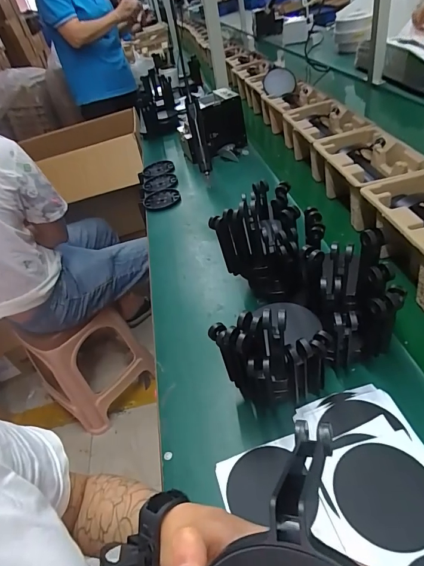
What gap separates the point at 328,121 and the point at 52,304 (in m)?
0.902

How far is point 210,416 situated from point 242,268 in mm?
231

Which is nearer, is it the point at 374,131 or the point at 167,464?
the point at 167,464

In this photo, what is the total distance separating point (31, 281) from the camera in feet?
2.957

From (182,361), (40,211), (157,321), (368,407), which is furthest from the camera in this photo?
(40,211)

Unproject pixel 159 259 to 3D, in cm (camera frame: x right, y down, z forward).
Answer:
(-11.3, -5.1, 76.3)

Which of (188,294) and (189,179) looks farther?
(189,179)

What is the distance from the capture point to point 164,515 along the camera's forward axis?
0.293 metres

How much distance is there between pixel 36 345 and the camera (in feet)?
3.532

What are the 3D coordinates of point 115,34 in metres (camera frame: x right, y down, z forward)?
(-0.472, -1.209, 1.721)

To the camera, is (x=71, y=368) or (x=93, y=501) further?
(x=71, y=368)

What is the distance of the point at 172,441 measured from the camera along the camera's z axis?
461 millimetres

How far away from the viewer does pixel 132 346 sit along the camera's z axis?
1.284 metres

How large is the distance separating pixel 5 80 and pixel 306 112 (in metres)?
1.938

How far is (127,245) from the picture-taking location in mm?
1162

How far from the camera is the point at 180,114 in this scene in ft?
4.516

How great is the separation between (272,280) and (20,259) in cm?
63.1

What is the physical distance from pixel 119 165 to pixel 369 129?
2.682 ft

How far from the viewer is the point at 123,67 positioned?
175.3cm

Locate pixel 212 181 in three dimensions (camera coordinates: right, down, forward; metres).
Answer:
(0.001, -0.279, 0.988)

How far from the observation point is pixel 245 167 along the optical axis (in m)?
1.007

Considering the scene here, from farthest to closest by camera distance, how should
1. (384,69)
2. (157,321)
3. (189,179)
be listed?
1. (384,69)
2. (189,179)
3. (157,321)

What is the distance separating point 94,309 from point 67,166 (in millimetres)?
635
